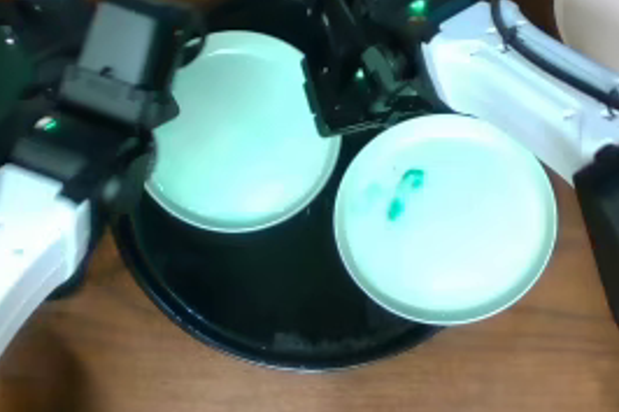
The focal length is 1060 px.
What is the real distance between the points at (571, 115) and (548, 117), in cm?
1.5
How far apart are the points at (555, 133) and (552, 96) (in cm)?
2.1
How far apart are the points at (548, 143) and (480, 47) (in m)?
0.080
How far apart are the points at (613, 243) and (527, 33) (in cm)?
16.2
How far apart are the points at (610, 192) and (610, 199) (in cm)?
0.4
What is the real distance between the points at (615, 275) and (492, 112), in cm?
14.1
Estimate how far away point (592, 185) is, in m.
0.500
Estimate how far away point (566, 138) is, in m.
0.550
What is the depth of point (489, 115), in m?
0.640
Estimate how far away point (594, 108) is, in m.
0.548
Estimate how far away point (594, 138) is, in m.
0.530
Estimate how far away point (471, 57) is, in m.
0.629
